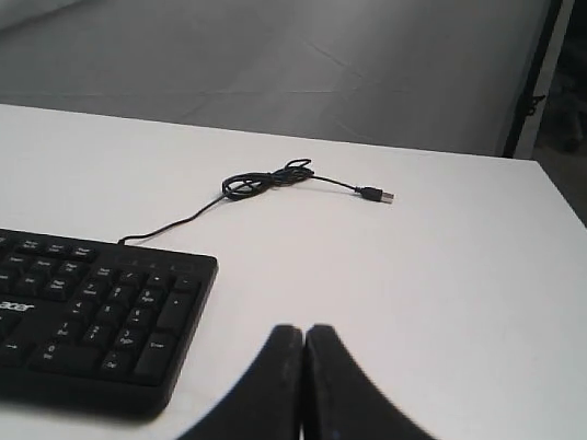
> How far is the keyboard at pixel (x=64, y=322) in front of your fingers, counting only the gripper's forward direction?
196 mm
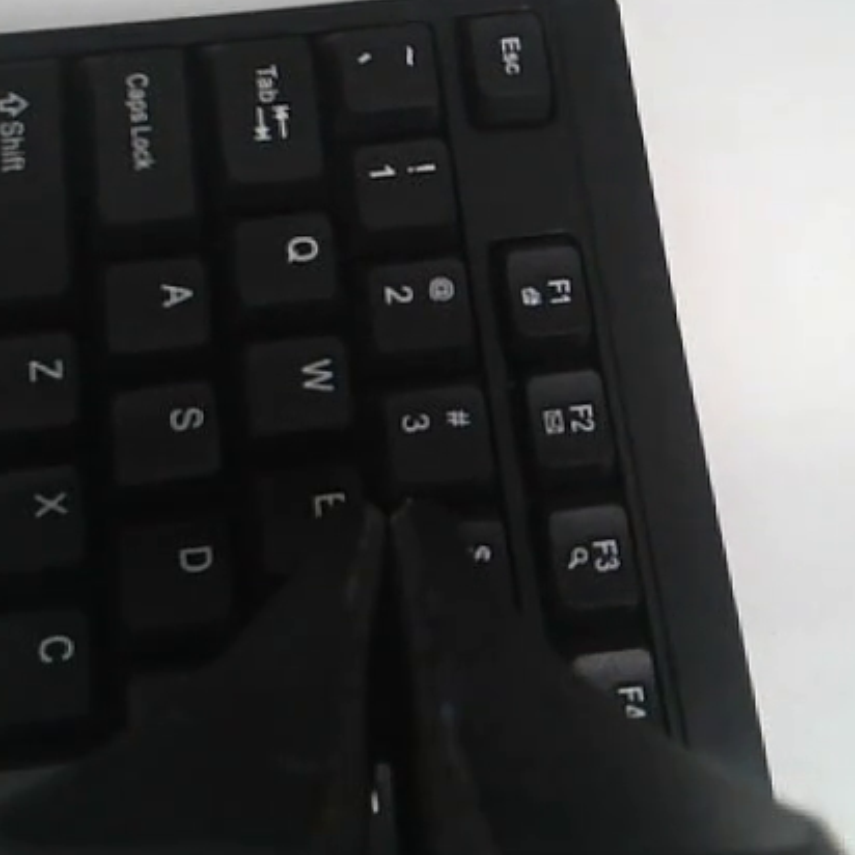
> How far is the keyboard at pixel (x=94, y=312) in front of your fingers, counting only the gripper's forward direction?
38 mm
